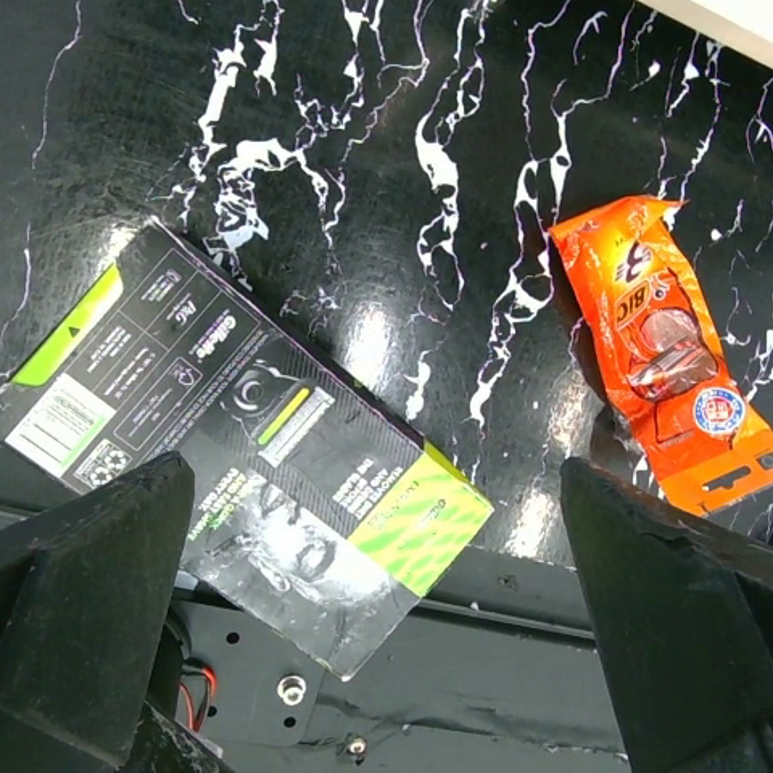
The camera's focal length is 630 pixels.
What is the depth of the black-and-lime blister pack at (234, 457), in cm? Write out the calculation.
Real span ≈ 17.8 cm
Endpoints: (64, 318), (415, 605)
Apparent span = √((415 - 64)² + (605 - 318)²) = 453 px
Depth = focal length × real span / apparent span = 630 × 17.8 / 453 = 24.8 cm
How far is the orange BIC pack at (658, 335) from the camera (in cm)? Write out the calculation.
Real span ≈ 16.0 cm
Endpoints: (600, 208), (735, 499)
Apparent span = √((735 - 600)² + (499 - 208)²) = 321 px
Depth = focal length × real span / apparent span = 630 × 16.0 / 321 = 31.4 cm
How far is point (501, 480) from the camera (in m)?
0.328
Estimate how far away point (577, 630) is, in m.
0.367
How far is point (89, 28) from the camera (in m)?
0.250
